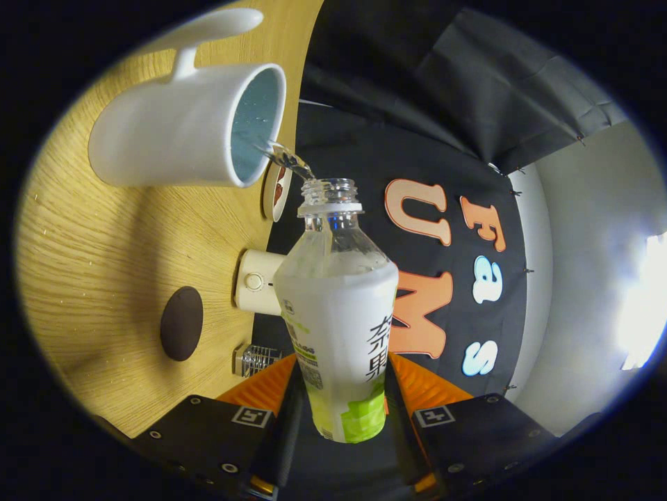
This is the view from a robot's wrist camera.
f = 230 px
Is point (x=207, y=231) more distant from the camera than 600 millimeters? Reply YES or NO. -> NO
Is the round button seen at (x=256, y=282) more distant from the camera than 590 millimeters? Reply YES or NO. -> NO
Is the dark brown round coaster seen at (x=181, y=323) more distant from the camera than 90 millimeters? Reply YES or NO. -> YES
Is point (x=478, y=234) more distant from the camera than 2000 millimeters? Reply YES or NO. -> NO
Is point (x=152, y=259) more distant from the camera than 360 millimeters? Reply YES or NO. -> NO
